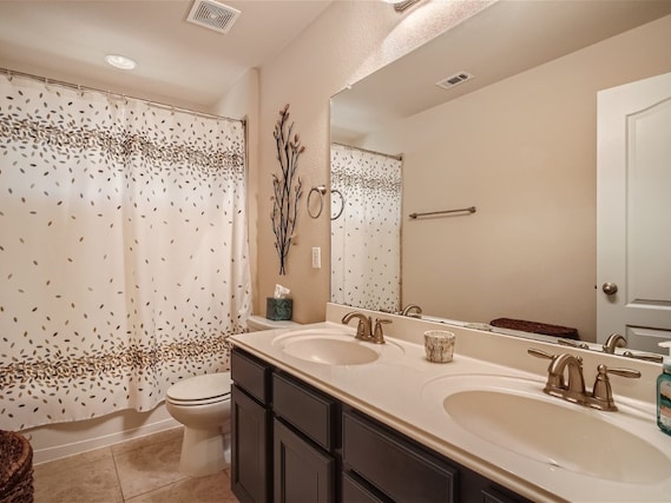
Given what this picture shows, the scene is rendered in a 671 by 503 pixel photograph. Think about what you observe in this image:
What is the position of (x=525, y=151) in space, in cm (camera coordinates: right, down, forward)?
(61, -32, 114)

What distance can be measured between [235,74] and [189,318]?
1.89m

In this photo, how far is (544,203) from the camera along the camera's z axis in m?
1.10

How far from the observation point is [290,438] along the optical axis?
1.20 m

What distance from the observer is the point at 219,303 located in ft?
8.41

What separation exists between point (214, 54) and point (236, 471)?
2557 mm

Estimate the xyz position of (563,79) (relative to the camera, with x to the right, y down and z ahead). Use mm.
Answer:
(679, -514, 1063)

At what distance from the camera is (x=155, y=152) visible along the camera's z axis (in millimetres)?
2332

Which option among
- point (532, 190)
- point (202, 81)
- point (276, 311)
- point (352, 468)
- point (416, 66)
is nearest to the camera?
point (352, 468)

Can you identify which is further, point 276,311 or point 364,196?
point 276,311

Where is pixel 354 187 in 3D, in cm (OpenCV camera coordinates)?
(10, -33, 184)

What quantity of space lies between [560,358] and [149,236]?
230 centimetres

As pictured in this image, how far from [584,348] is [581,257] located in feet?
0.83

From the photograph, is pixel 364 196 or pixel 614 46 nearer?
pixel 614 46

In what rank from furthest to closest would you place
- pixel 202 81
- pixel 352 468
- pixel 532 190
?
pixel 202 81
pixel 532 190
pixel 352 468

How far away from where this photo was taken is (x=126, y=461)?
2.07 metres

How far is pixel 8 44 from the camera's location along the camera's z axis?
2.29m

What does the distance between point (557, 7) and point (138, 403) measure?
112 inches

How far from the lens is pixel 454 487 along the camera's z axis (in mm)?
691

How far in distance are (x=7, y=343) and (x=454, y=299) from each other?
2319 millimetres

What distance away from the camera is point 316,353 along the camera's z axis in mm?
1632

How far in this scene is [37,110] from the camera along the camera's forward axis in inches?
77.0

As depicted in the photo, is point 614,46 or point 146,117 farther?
point 146,117
